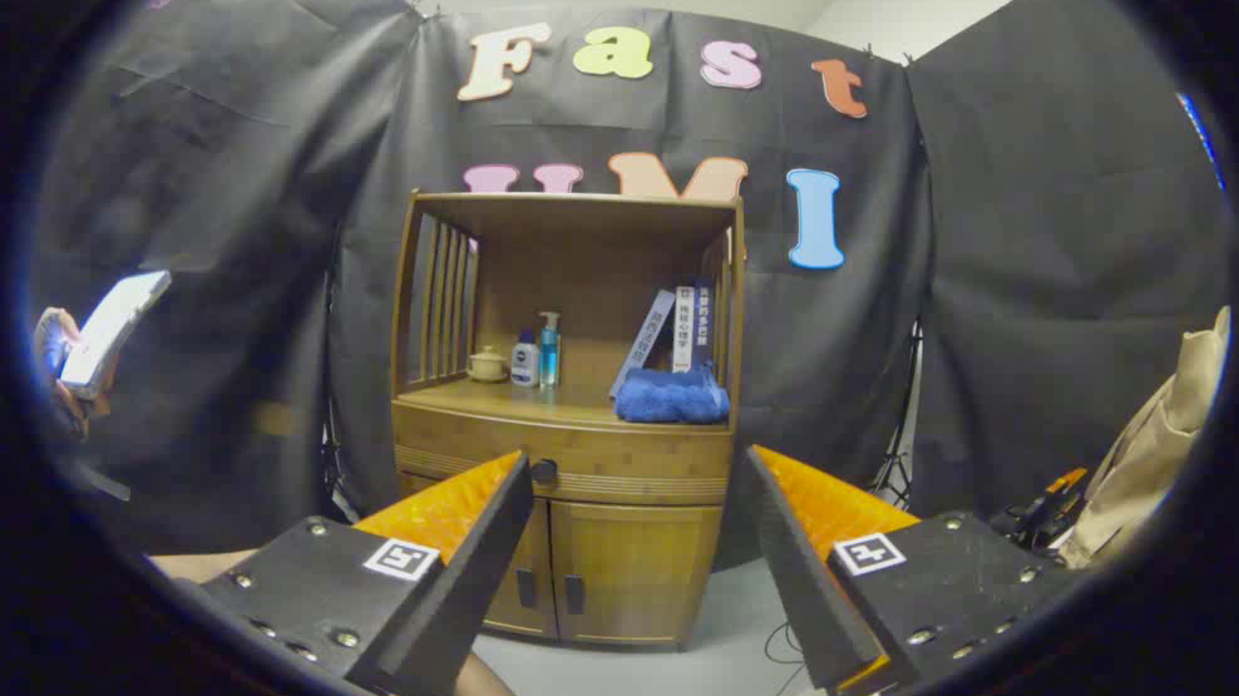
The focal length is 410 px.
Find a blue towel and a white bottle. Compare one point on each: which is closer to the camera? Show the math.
Blue towel: at (674, 398), depth: about 58.7 cm
White bottle: at (523, 356), depth: about 85.7 cm
Comparison: 58.7 < 85.7
Closer to the camera: blue towel
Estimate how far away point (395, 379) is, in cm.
57.7
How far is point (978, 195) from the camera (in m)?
0.847
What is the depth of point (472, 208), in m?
0.678
